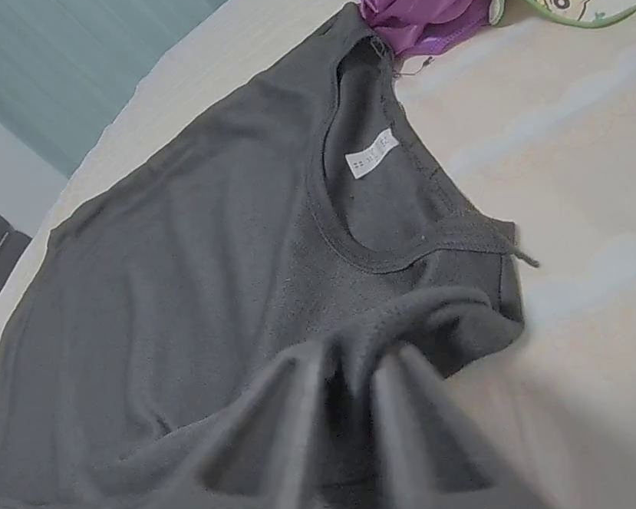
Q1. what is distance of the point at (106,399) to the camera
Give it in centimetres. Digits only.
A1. 24.4

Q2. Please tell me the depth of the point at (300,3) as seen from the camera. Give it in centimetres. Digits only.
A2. 49.4

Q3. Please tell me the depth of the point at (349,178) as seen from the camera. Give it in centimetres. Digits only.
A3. 21.2

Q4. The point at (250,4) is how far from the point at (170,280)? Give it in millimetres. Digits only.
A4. 755

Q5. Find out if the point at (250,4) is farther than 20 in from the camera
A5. Yes

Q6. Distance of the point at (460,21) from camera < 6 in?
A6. No

